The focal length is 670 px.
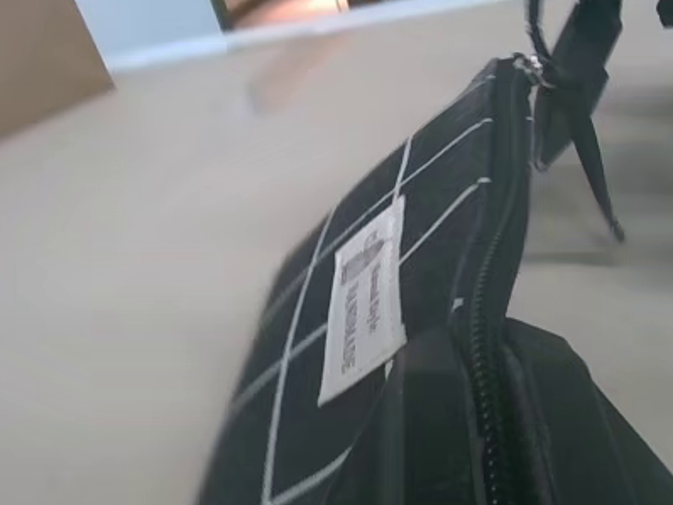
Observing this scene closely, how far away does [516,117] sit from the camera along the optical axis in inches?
5.64

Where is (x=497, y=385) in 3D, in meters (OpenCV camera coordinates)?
(0.017, 0.014, 0.070)

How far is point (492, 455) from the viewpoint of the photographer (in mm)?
63

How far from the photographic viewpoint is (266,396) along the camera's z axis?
147 mm

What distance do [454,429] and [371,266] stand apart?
0.271 ft

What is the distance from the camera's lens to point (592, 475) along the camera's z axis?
5.9 cm

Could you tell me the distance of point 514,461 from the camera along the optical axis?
62 millimetres

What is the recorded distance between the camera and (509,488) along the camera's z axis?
6.0cm

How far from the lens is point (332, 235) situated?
0.18m

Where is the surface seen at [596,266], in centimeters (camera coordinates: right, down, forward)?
(9.1, 0.4, 22.8)

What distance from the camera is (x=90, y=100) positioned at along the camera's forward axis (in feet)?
2.40

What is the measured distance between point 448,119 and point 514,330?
9.5 cm

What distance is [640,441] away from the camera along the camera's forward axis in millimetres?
64

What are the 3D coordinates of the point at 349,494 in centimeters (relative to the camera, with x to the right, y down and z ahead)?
(0.1, 2.4, 6.6)

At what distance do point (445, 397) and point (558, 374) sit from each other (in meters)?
0.01
